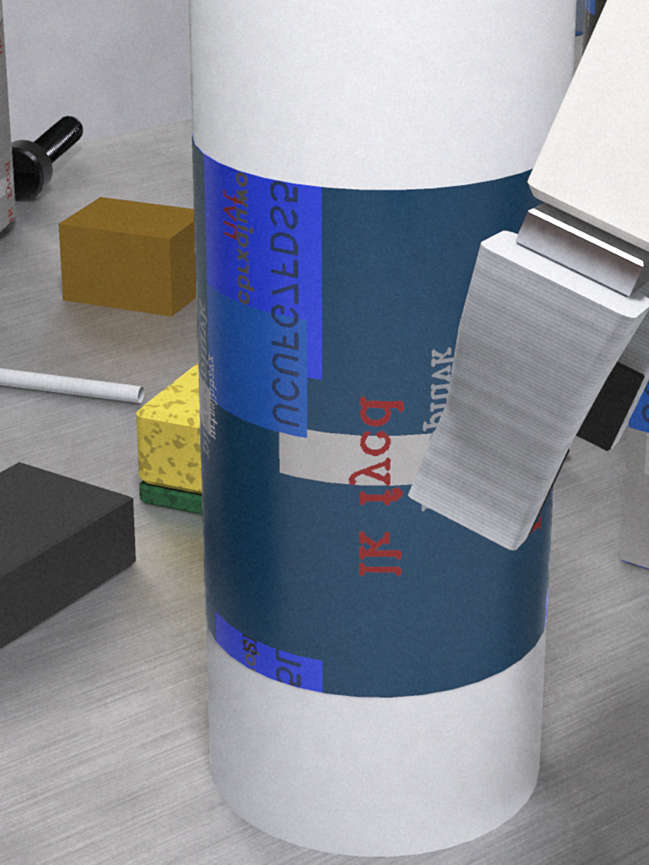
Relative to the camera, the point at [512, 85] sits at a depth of 396 mm.
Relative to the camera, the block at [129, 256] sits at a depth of 743 mm.
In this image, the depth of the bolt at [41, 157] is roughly 855 mm.
